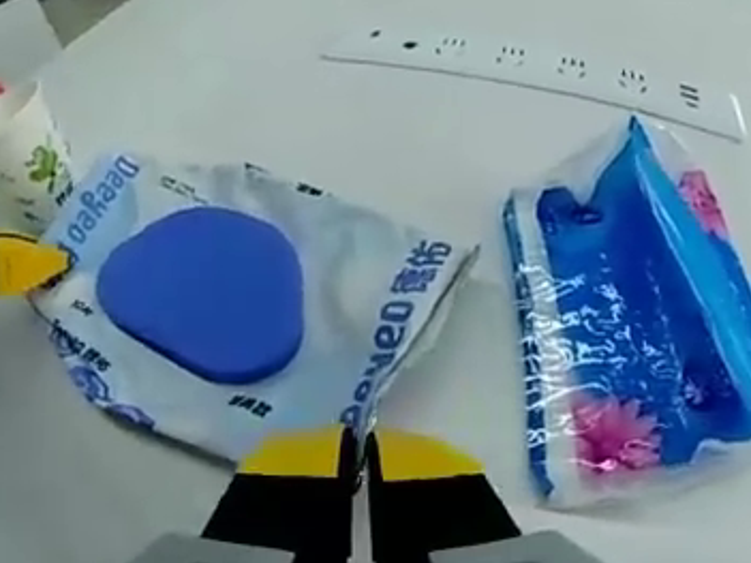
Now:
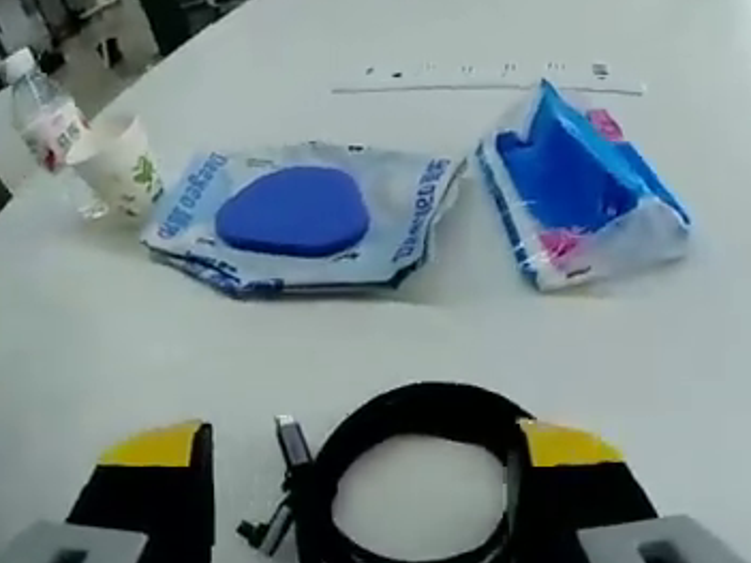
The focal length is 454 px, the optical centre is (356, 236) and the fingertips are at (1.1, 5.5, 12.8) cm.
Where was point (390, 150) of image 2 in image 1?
[361, 206]
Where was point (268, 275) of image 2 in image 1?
[139, 399]
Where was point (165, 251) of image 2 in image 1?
[38, 308]
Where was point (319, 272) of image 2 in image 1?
[211, 425]
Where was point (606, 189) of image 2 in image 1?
[694, 351]
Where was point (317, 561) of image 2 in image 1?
out of view
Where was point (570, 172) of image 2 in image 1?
[644, 279]
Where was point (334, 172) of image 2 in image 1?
[269, 230]
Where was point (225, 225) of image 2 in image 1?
[107, 290]
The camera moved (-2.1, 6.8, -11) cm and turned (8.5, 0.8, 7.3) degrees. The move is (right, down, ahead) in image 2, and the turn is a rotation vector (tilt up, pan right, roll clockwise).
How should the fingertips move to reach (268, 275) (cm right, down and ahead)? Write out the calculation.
Same point in image 1: (139, 399)
Lens distortion: significant, but it mostly cancels in the depth
Corrected for the turn = (139, 399) rotated by (-8.5, -0.8, -7.3) degrees = (144, 511)
Parallax in y = 511 - 275 = 236 px
Pixels from centre = 511 - 236 = 275 px
Depth = (focal length × move down - pixels from centre × move ahead) / parallax = (454 × 6.8 - 275 × (-11)) / 236 = (3087.2 - (-3025)) / 236 = 6112.2 / 236 = 25.9 cm
Right of the camera = (x - centre x) × depth / focal length = (268 - 356) × 25.9 / 454 = -5.0 cm
Down from the camera = (y - centre y) × depth / focal length = (275 - 236) × 25.9 / 454 = 2.2 cm
Offset = (right, down, depth) - fingertips = (-5.0, 2.2, 25.9) - (1.1, 5.5, 12.8) = (-6.1, -3.3, 13.1) cm
Is that point where the fingertips would close? no
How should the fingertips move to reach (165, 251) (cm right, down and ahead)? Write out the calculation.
Same point in image 1: (38, 308)
Lens distortion: too large to triangulate
Depth ≈ 29.3 cm
Right of the camera ≈ -13.2 cm
Down from the camera ≈ 1.0 cm
Offset = (right, down, depth) - fingertips = (-13.2, 1.0, 29.3) - (1.1, 5.5, 12.8) = (-14.3, -4.5, 16.5) cm
Is that point where the fingertips would close? no
